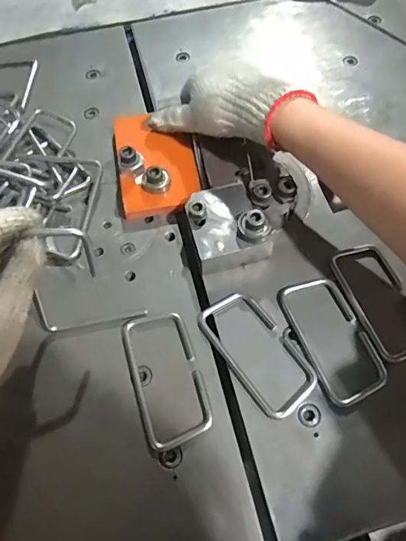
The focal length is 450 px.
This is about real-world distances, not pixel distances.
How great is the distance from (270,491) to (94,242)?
0.26 meters

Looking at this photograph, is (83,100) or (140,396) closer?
(140,396)

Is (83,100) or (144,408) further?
(83,100)

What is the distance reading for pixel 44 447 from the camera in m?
0.34

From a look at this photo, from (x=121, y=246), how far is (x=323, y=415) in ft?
0.75

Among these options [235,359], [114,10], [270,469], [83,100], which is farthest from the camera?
[114,10]

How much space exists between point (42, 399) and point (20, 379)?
0.03 meters

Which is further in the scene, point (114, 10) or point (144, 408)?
point (114, 10)

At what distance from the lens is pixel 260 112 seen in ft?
1.20

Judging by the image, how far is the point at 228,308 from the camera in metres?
0.39

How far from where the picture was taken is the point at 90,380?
14.38 inches

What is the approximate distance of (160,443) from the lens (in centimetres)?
33.8

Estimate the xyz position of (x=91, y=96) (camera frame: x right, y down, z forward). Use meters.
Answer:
(-0.128, -0.201, 0.515)

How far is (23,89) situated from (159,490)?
0.45m

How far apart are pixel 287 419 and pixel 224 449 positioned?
0.05 meters

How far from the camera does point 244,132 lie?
1.278 feet

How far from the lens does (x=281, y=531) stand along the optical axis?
31.2 cm

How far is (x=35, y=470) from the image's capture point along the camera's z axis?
337mm

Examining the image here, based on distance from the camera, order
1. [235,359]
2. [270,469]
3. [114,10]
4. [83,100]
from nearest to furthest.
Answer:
1. [270,469]
2. [235,359]
3. [83,100]
4. [114,10]

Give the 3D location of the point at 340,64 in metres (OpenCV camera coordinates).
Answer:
(0.165, -0.248, 0.526)

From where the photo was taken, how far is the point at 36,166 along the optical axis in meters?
0.46

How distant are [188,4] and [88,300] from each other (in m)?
0.45

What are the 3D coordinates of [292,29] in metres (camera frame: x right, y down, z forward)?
(0.115, -0.310, 0.564)
